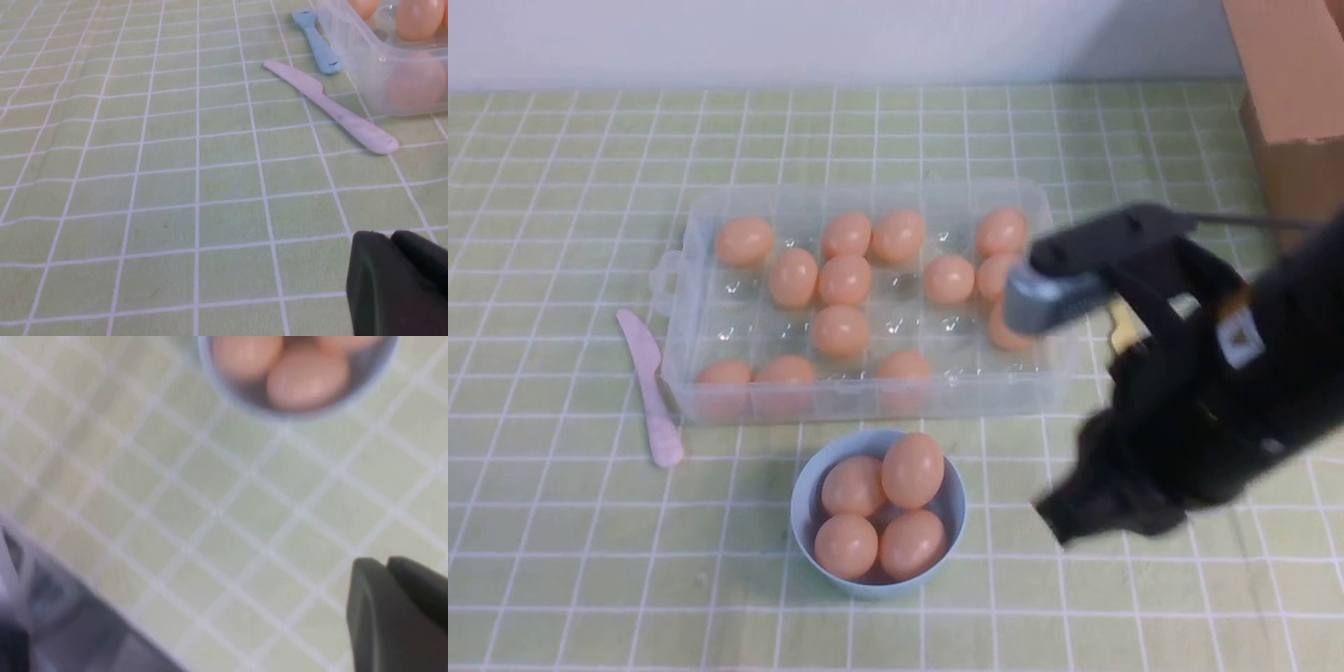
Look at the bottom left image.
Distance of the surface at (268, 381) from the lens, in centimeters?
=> Estimated at 27.5 centimeters.
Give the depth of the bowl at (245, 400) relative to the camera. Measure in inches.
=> It's 10.9 inches away.
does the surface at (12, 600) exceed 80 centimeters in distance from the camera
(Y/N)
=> N.
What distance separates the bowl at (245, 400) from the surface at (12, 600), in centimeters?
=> 27.1 centimeters or so.
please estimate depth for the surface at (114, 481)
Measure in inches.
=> Around 13.6 inches.
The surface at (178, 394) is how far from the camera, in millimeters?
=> 325 millimeters.
